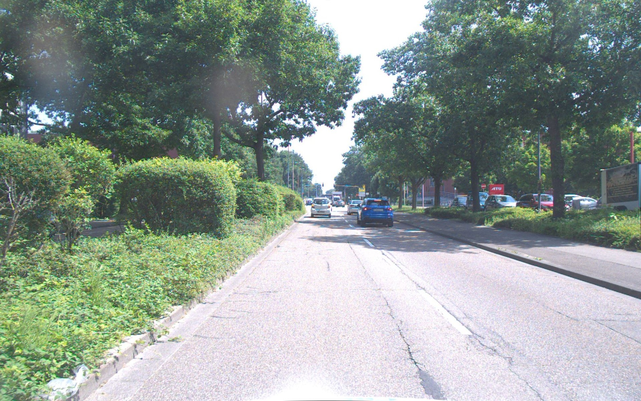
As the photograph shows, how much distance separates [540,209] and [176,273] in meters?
24.7

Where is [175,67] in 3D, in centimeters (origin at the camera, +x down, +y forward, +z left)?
(-429, 1862, 518)

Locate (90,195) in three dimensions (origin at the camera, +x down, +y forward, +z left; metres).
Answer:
(-0.02, 10.78, 4.70)

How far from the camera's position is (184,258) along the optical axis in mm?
8649

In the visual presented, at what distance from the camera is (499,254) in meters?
15.7

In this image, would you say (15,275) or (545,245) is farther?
(545,245)

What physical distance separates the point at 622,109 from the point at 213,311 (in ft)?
59.5

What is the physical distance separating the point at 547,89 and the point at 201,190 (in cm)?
1361

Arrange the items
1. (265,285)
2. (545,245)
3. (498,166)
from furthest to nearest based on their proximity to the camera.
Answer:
(498,166) > (545,245) > (265,285)

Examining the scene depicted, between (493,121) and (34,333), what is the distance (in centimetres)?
2776

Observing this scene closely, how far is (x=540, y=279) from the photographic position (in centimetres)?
1070

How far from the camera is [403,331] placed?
6325mm

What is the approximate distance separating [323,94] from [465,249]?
18.6m

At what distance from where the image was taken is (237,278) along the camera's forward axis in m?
10.3

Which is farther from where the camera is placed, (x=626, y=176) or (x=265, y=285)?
(x=626, y=176)

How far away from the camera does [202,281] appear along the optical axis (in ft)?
26.4

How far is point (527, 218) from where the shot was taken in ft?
80.8

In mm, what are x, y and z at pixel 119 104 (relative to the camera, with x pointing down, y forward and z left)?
(-5974, 36471, 13953)

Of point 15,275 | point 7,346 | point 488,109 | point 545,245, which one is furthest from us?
point 488,109

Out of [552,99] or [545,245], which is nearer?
[545,245]

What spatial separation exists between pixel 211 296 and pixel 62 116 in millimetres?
42028

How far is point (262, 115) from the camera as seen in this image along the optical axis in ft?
95.9

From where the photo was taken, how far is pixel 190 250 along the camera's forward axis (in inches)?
405
